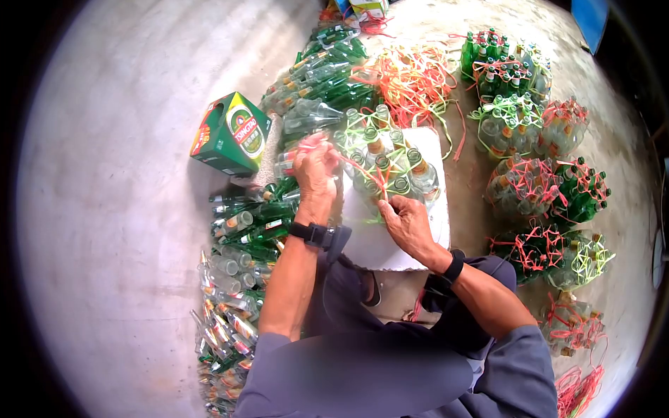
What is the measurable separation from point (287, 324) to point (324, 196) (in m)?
0.217

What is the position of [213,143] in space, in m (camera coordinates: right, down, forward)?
(-0.472, -0.252, 0.720)

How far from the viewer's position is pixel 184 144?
782 mm

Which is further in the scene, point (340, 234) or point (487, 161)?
point (487, 161)

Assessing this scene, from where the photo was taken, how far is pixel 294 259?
0.335 m

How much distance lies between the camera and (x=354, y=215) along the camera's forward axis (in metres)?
0.674

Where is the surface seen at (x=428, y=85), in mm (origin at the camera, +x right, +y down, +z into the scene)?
(440, -593, 845)

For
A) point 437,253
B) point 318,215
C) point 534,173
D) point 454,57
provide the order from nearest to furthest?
point 437,253
point 318,215
point 534,173
point 454,57

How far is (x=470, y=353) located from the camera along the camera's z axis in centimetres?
29.1

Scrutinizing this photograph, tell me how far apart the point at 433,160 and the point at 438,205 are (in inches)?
5.42

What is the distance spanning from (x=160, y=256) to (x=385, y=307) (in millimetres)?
1006

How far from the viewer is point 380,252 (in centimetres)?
62.5

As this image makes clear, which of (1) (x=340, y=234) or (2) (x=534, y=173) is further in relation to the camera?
(2) (x=534, y=173)

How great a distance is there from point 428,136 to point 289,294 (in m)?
0.594

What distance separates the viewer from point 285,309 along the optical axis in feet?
1.014

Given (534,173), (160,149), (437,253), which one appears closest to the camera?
(437,253)

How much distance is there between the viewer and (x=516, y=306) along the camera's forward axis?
214 mm

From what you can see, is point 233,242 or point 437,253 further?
point 233,242

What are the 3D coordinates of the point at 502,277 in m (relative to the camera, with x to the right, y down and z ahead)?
(0.297, 0.123, 0.286)

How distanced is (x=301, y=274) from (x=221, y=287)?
2.140 feet

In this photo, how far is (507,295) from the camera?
0.229 metres

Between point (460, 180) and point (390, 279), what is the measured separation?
48.9 centimetres

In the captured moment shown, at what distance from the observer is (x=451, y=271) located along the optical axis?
0.287 m
